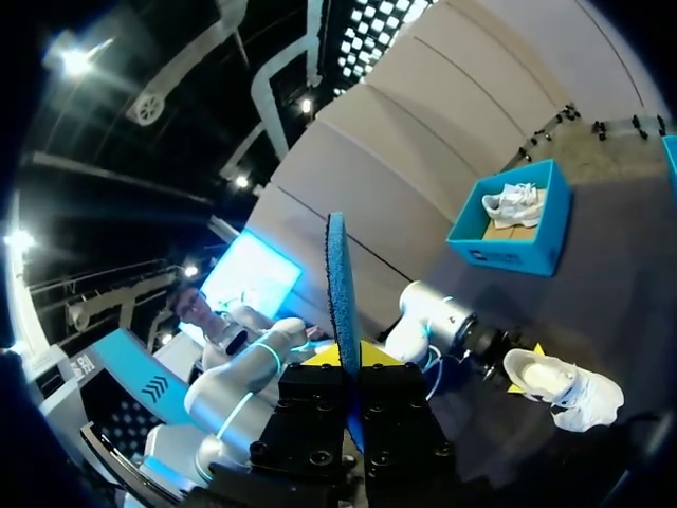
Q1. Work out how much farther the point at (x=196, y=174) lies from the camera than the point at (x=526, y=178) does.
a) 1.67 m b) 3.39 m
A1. b

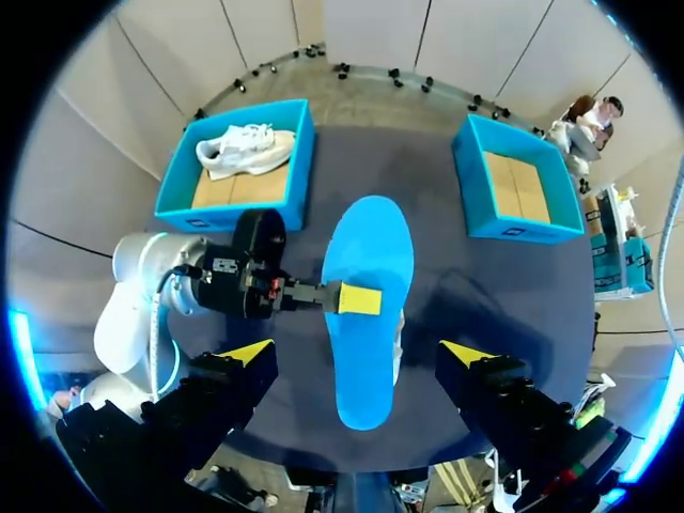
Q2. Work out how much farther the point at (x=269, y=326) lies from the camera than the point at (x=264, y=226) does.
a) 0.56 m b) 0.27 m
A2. b

